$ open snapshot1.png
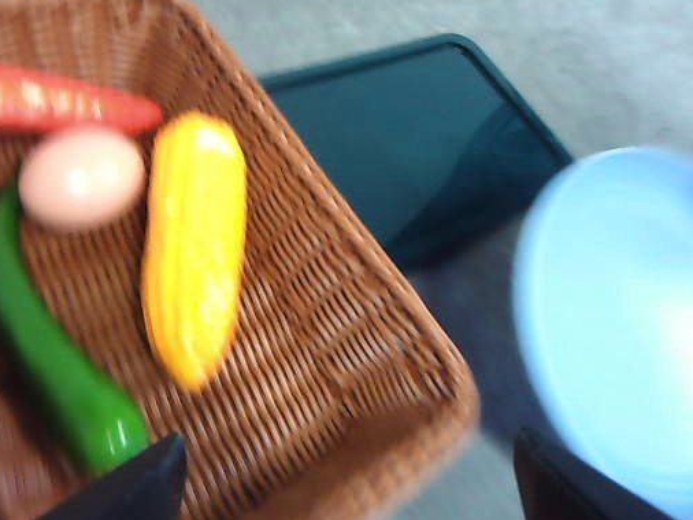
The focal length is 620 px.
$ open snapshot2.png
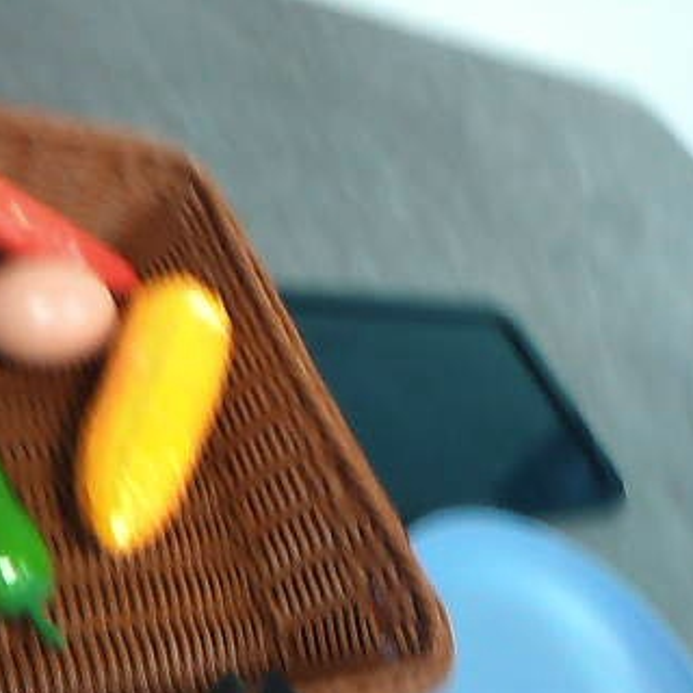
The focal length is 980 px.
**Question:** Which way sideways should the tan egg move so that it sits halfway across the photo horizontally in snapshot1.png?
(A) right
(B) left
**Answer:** (A) right

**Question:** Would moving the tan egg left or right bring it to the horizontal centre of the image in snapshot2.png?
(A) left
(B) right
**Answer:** (B) right

